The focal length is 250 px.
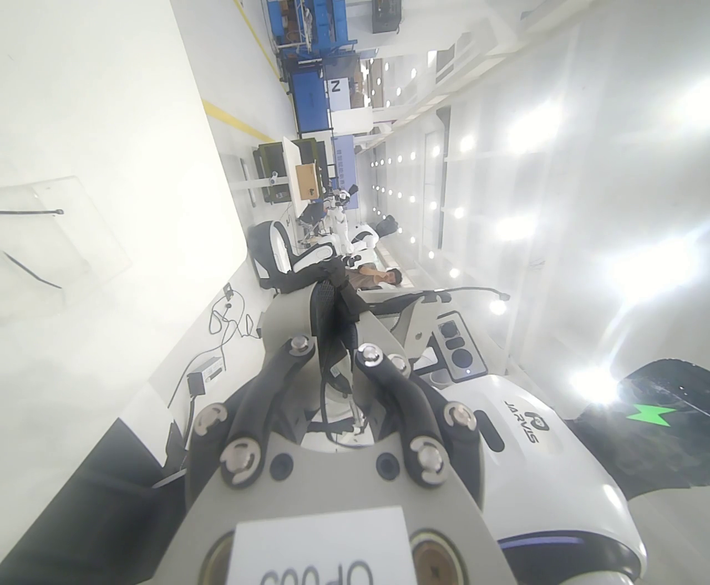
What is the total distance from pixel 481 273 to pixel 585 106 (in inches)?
110.13

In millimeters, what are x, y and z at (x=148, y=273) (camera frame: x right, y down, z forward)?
(-268, -24, 345)

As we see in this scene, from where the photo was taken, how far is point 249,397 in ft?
0.256

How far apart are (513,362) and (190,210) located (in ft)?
18.422

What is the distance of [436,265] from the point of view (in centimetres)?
639.5

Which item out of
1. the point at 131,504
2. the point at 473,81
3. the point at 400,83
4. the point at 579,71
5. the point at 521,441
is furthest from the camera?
the point at 400,83

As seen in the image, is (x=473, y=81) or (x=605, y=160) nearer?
(x=605, y=160)

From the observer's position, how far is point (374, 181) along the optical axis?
6910 mm

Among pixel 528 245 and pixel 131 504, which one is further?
pixel 528 245

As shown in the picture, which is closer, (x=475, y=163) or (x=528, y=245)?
(x=528, y=245)

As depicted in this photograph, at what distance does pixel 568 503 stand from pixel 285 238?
7.355ft

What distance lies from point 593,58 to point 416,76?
3898 millimetres

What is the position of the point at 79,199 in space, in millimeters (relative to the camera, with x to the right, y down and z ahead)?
(-279, -98, 264)

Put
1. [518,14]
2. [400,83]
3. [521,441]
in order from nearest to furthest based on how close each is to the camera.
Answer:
1. [521,441]
2. [518,14]
3. [400,83]

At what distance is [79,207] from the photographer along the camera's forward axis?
26.3 centimetres

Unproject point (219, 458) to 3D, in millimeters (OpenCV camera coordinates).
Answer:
(-33, 46, 67)

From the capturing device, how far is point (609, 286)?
3.189 metres

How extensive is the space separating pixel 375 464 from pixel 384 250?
7.720 meters

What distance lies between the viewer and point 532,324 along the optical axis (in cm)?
419.6

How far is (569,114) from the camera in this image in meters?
3.391

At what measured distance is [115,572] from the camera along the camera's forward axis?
0.505m

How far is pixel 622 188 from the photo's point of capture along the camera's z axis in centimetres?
296.9

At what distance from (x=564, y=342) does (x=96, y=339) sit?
5105 mm
